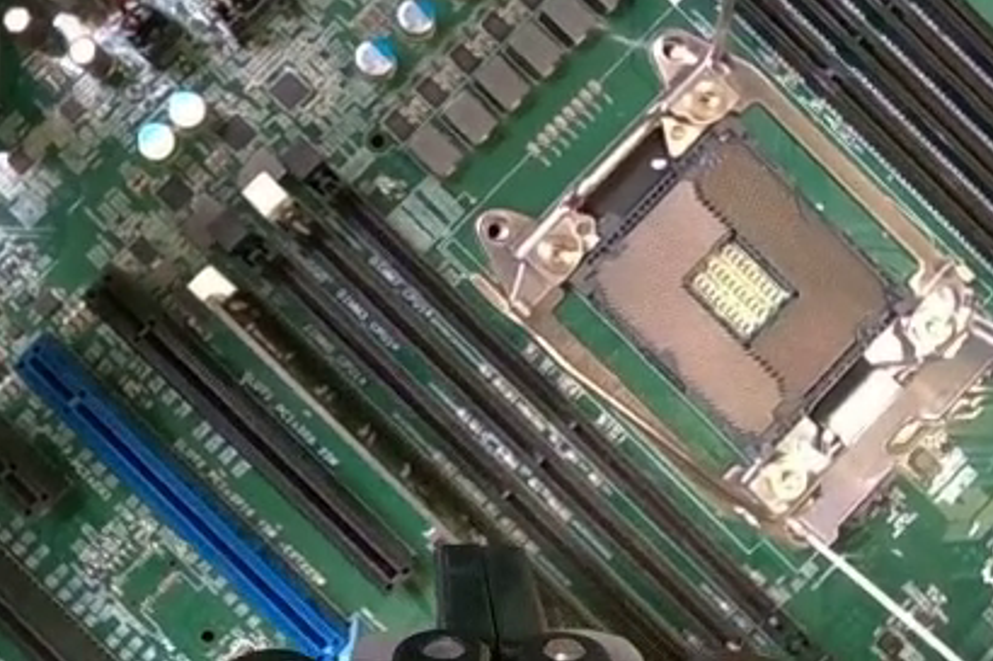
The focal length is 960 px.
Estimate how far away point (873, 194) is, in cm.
21.3
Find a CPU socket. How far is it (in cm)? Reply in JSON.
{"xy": [742, 284], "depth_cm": 21.1}
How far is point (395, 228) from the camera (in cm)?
21.0
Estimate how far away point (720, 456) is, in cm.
21.0
